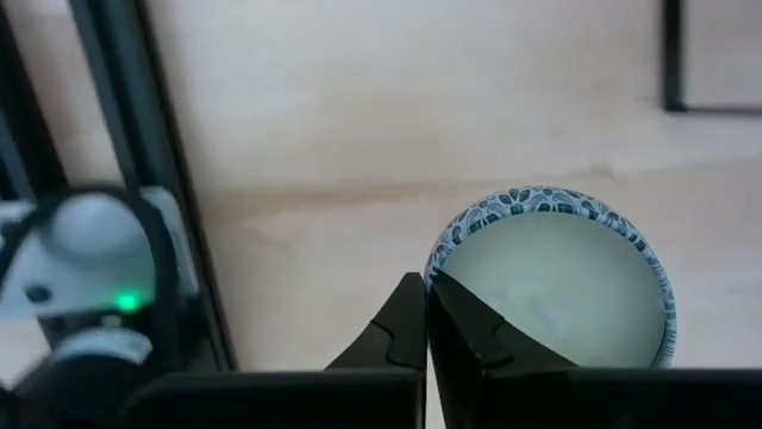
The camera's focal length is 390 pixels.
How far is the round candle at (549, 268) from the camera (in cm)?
11.2
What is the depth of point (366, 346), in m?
0.07
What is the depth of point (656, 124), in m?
0.20
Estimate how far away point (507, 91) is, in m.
0.18
